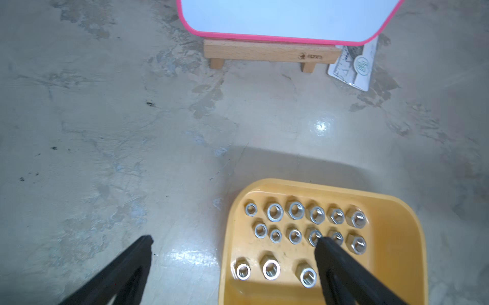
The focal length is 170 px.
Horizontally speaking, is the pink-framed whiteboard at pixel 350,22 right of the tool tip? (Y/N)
Y.

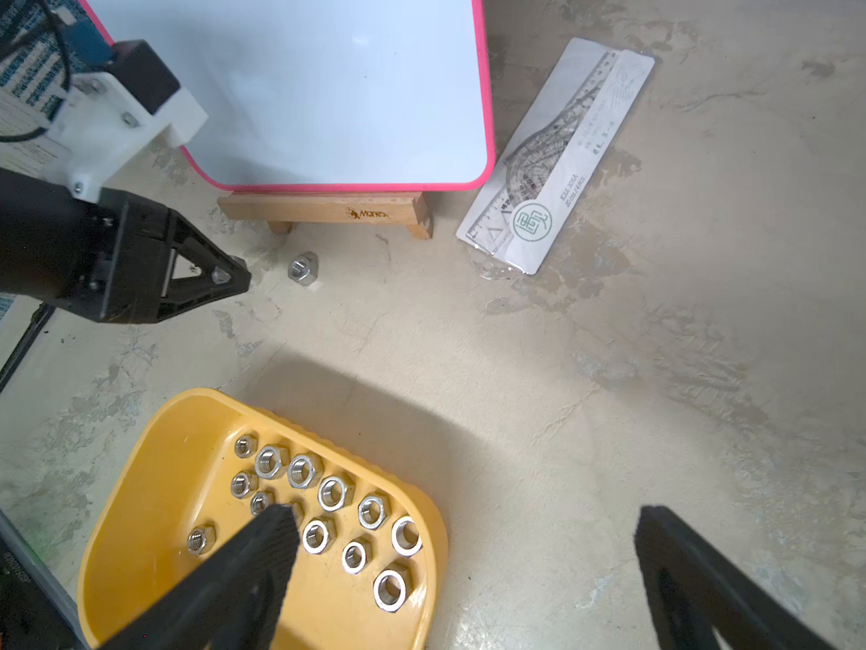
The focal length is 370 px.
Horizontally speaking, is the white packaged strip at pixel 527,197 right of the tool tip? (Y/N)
Y.

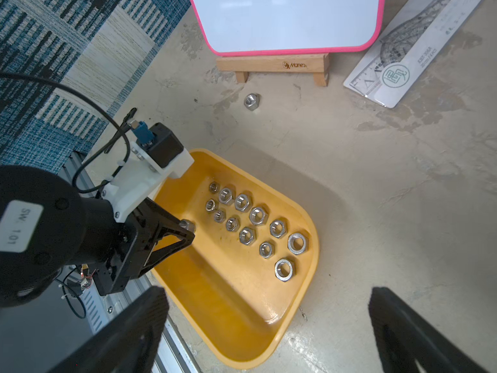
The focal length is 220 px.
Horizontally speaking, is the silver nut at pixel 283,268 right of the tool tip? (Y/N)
Y.

